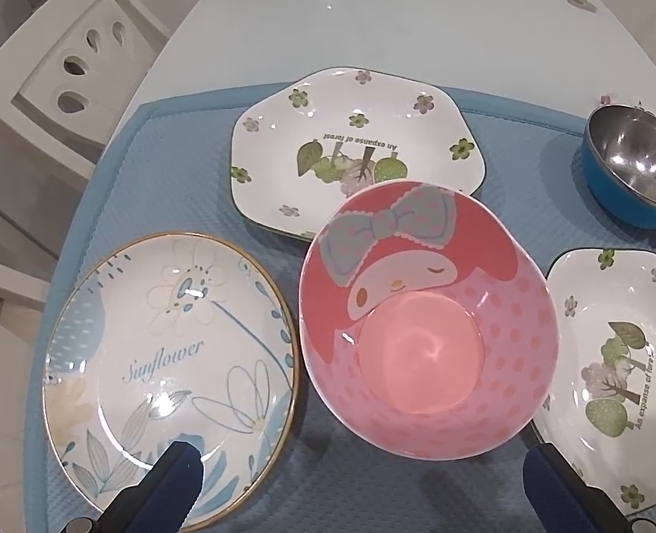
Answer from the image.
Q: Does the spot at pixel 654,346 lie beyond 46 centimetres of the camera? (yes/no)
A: No
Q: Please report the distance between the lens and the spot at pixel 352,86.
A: It's 28.3 centimetres away.
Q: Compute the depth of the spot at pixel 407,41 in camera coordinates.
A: It's roughly 35.9 centimetres from the lens.
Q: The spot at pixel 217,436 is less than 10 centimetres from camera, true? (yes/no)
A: No
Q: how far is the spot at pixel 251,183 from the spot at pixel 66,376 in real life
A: Around 17.4 centimetres, point to point.
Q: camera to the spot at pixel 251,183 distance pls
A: Close to 24.7 centimetres.
